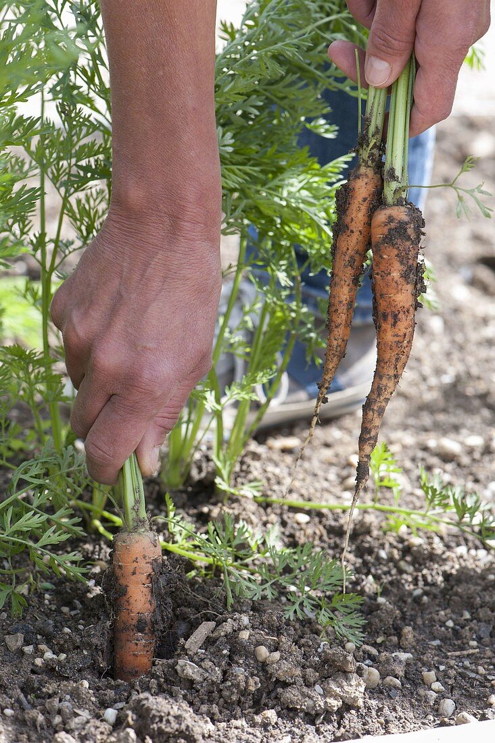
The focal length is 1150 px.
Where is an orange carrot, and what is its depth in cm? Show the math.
Position in the image: (390, 319)
Edges: (342, 560), (408, 203)
Size in the image = sqrt((408 - 342)^2 + (560 - 203)^2) = 363 px
Real size: about 20.0 cm
Depth = focal length * real size / size in the image = 1150 * 20.0 / 363 = 63.4 cm
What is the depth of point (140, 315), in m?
0.551
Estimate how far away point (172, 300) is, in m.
0.557
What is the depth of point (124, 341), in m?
0.550
